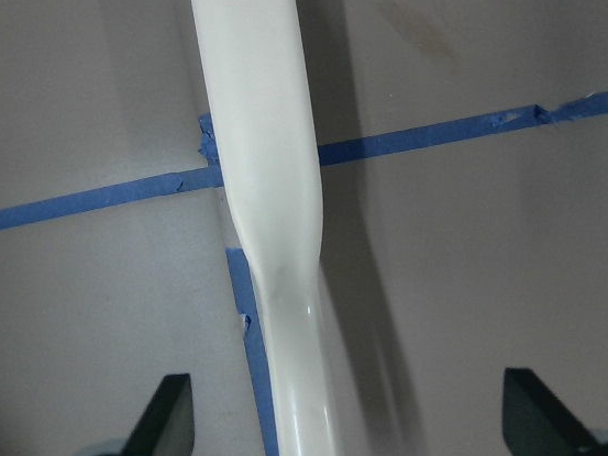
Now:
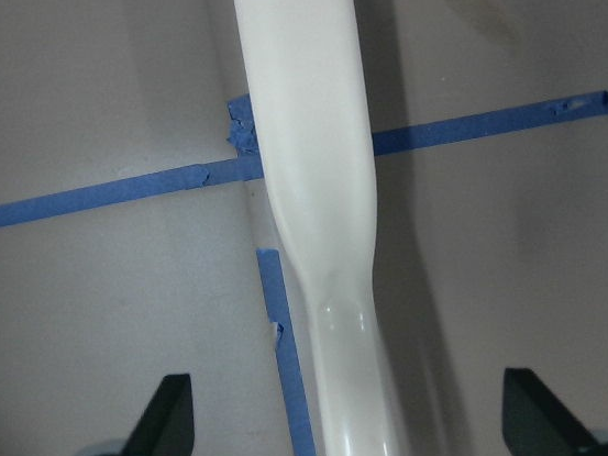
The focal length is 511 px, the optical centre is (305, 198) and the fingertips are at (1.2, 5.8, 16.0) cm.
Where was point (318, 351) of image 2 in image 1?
[269, 338]
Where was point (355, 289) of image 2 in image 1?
[302, 283]
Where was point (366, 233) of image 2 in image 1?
[312, 233]
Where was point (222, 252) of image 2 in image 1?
[195, 251]
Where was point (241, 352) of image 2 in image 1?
[213, 341]
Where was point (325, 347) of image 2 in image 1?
[276, 335]
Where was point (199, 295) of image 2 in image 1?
[175, 290]
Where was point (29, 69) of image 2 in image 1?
[20, 88]
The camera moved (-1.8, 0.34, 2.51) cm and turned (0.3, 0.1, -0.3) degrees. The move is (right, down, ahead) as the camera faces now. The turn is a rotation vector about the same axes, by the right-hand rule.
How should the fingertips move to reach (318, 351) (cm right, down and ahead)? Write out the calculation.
In image 1: (269, 338)
Lens distortion: small
With the camera's turn undone = (269, 338) rotated by (-0.3, -0.1, 0.3) degrees = (267, 341)
Parallax in x = 267 − 318 = -51 px
Pixels from centre = 267 − 305 = -38 px
Depth = (focal length × move right − pixels from centre × move ahead) / parallax = (511 × (-1.8) − (-38) × 2.51) / (-51) = (-919.8 − (-95.38)) / (-51) = -824.42 / (-51) = 16.2 cm
Right of the camera = (x − centre x) × depth / focal length = (318 − 305) × 16.2 / 511 = 0.4 cm
Down from the camera = (y − centre y) × depth / focal length = (351 − 198) × 16.2 / 511 = 4.9 cm
From the fingertips = (right, down, depth) − fingertips = (0.4, 4.9, 16.2) − (1.2, 5.8, 16.0) = (-0.8, -0.9, 0.2) cm
Between the fingers? yes
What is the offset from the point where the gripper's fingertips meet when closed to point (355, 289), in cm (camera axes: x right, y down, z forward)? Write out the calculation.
In image 1: (302, 283)
Lens distortion: small
With the camera's turn undone = (302, 283) rotated by (-0.3, -0.1, 0.3) degrees = (301, 286)
Parallax in x = 301 − 355 = -54 px
Pixels from centre = 301 − 305 = -4 px
Depth = (focal length × move right − pixels from centre × move ahead) / parallax = (511 × (-1.8) − (-4) × 2.51) / (-54) = (-919.8 − (-10.04)) / (-54) = -909.76 / (-54) = 16.8 cm
Right of the camera = (x − centre x) × depth / focal length = (355 − 305) × 16.8 / 511 = 1.6 cm
Down from the camera = (y − centre y) × depth / focal length = (289 − 198) × 16.8 / 511 = 3.0 cm
From the fingertips = (right, down, depth) − fingertips = (1.6, 3.0, 16.8) − (1.2, 5.8, 16.0) = (0.4, -2.8, 0.8) cm
Between the fingers? no
